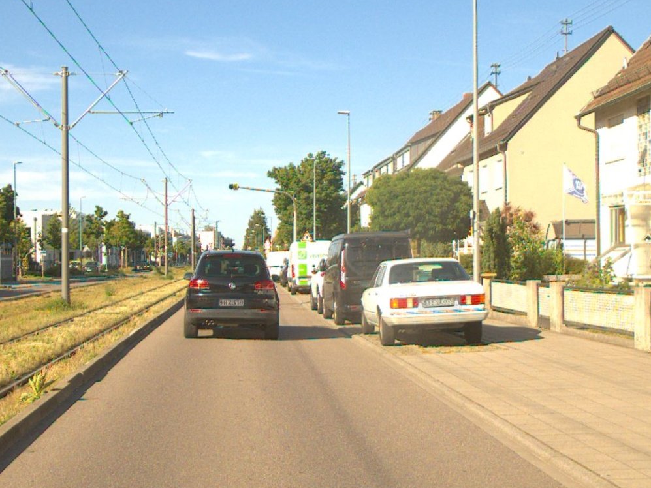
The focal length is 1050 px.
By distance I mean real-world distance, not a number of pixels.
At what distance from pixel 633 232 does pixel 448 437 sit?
83.0 ft

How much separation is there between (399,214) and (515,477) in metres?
32.6

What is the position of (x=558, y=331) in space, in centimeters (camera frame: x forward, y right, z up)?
(2036, 441, -158)

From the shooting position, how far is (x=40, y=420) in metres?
9.56

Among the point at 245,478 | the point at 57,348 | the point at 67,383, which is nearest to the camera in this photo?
the point at 245,478

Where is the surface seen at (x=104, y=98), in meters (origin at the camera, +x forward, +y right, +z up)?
(32.31, -6.85, 4.32)

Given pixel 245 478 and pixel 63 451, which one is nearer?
pixel 245 478

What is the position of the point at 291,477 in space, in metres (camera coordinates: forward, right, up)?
(7.29, -0.23, -1.54)

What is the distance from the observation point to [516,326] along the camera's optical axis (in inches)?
865

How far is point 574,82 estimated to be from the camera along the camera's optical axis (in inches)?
1855

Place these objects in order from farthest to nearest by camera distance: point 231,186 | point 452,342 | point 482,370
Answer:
point 231,186, point 452,342, point 482,370

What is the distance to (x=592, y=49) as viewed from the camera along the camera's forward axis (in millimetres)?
47084

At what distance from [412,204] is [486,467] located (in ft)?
105

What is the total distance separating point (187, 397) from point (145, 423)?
5.85ft

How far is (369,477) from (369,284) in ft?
44.2

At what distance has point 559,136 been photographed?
47.0 m

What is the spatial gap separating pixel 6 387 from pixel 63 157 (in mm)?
20048

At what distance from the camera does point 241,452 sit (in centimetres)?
823

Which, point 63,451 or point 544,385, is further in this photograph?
point 544,385

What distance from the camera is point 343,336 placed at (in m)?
20.9

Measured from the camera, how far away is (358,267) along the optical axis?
2460cm

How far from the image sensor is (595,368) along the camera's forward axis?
13.9 meters
